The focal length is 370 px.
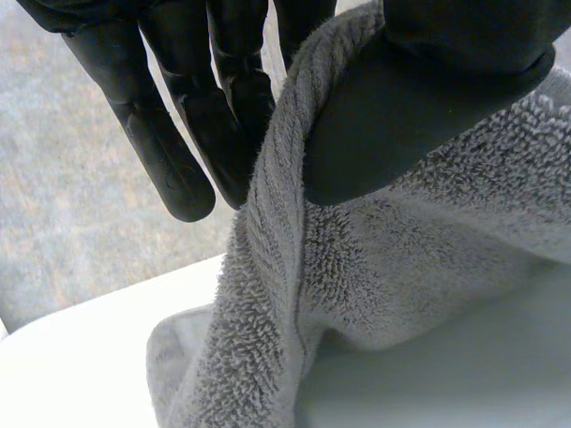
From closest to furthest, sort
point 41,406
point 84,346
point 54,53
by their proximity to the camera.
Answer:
point 41,406
point 84,346
point 54,53

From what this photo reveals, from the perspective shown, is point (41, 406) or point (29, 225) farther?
point (29, 225)

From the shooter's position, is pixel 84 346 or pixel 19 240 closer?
pixel 84 346

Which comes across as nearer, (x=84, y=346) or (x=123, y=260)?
(x=84, y=346)

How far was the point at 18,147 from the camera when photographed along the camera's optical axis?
0.574 metres

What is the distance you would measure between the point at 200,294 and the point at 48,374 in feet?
0.661

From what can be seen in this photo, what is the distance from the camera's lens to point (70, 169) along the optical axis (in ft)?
1.963

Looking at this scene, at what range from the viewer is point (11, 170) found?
578 mm

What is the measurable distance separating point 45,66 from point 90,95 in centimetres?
7.1

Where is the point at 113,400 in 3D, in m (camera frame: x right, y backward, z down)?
(-0.164, -0.352, 0.179)

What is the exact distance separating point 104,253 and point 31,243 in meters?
0.111

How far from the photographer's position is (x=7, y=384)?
434mm

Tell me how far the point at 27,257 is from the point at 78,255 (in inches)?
2.93

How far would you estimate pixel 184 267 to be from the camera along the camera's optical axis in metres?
0.672

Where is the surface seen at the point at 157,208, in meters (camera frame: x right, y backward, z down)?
(-0.223, -0.645, -0.010)

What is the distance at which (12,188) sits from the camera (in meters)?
0.581

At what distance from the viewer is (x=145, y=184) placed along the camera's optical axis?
63.4 centimetres

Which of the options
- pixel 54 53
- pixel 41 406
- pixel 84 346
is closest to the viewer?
pixel 41 406

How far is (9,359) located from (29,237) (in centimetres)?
19.2

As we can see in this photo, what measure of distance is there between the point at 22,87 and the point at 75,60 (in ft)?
0.287

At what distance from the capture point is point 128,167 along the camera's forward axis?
622 millimetres

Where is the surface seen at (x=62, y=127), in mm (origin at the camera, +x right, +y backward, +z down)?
(-355, -586, -137)

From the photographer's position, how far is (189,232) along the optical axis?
66.7cm
